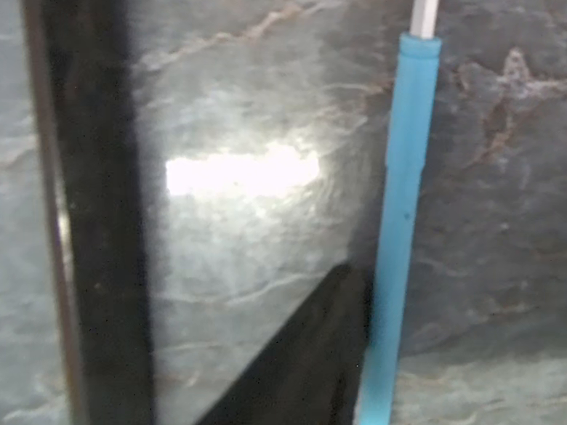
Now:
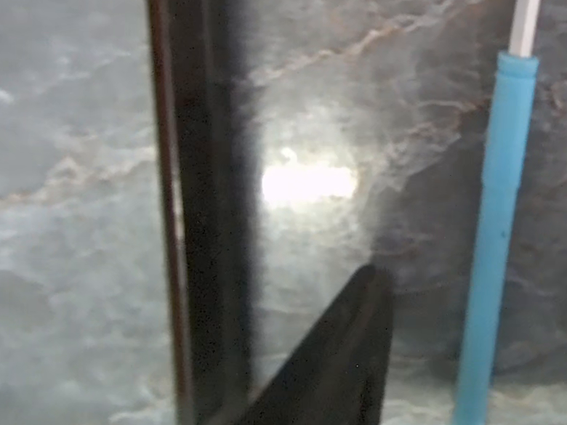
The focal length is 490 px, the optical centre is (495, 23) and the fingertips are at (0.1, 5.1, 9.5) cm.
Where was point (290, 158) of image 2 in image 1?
[190, 144]
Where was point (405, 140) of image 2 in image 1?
[309, 124]
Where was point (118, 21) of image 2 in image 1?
out of view
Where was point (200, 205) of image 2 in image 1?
[89, 194]
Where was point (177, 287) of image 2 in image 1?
[63, 281]
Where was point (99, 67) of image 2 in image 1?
out of view
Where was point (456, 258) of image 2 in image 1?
[364, 241]
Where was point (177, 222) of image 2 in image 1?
[60, 216]
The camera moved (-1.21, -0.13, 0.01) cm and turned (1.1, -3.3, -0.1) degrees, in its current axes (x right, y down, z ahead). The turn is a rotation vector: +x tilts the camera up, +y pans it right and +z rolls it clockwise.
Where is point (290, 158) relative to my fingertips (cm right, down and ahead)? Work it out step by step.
Same point in image 1: (190, 144)
Lens distortion: small
Without the rotation = (190, 144) rotated by (-1.1, 3.3, 0.1) degrees = (226, 149)
Disparity in x = 226 - 290 = -64 px
Pixels from centre = 226 - 495 = -269 px
Depth = (focal length · move right - pixels from centre · move ahead) / disparity = (490 · (-1.21) - (-269) · 0.01) / (-64) = (-592.9 - (-2.69)) / (-64) = -590.21 / (-64) = 9.2 cm
Right of the camera = (x - centre x) · depth / focal length = (290 - 495) · 9.2 / 490 = -3.8 cm
Down from the camera = (y - centre y) · depth / focal length = (158 - 23) · 9.2 / 490 = 2.5 cm
Offset = (right, down, depth) - fingertips = (-3.8, 2.5, 9.2) - (0.1, 5.1, 9.5) = (-3.9, -2.6, -0.3) cm
Is that point where the fingertips would close? no
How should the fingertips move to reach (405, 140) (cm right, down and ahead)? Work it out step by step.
Same point in image 1: (309, 124)
Lens distortion: small
Without the rotation = (309, 124) rotated by (-1.1, 3.3, 0.1) degrees = (340, 131)
Disparity in x = 340 - 405 = -65 px
Pixels from centre = 340 - 495 = -155 px
Depth = (focal length · move right - pixels from centre · move ahead) / disparity = (490 · (-1.21) - (-155) · 0.01) / (-65) = (-592.9 - (-1.55)) / (-65) = -591.35 / (-65) = 9.1 cm
Right of the camera ≈ -1.7 cm
Down from the camera ≈ 2.0 cm
Offset = (right, down, depth) - fingertips = (-1.7, 2.0, 9.1) - (0.1, 5.1, 9.5) = (-1.8, -3.1, -0.4) cm
Is that point where the fingertips would close? no
